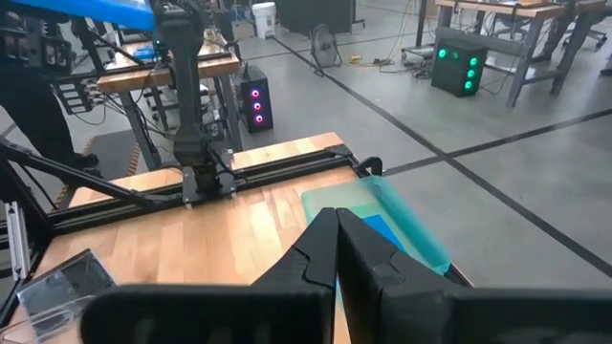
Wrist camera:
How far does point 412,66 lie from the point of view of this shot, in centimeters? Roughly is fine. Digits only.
410
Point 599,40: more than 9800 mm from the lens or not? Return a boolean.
False
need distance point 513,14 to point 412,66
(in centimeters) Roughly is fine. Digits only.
145
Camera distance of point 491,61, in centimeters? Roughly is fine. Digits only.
331
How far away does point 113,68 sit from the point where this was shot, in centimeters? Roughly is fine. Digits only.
182
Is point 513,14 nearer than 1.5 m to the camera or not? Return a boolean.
False
